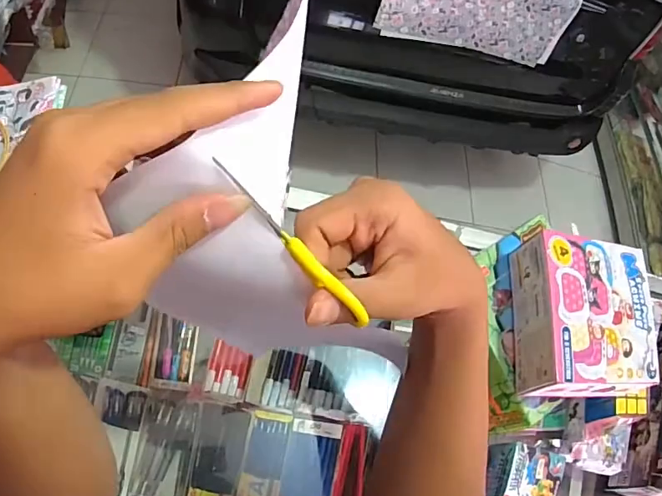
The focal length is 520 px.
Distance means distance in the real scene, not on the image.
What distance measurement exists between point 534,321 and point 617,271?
10.5 centimetres

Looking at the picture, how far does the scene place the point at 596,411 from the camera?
47.8 centimetres

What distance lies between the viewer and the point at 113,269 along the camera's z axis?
0.576 ft

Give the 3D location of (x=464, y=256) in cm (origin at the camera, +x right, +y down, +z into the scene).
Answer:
(8.1, 0.5, 30.1)

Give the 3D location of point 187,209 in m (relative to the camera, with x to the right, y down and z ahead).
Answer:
(-0.058, -0.016, 0.202)

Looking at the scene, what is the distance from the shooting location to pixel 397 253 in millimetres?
275

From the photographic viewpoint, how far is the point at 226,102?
0.187 metres

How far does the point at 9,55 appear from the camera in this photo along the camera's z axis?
4.433ft

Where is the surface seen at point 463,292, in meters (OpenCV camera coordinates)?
(0.080, 0.026, 0.301)

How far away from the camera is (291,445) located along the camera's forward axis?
636 mm

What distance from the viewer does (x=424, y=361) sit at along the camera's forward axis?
13.36 inches

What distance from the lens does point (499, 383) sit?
1.434 feet

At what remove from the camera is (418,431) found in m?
0.343
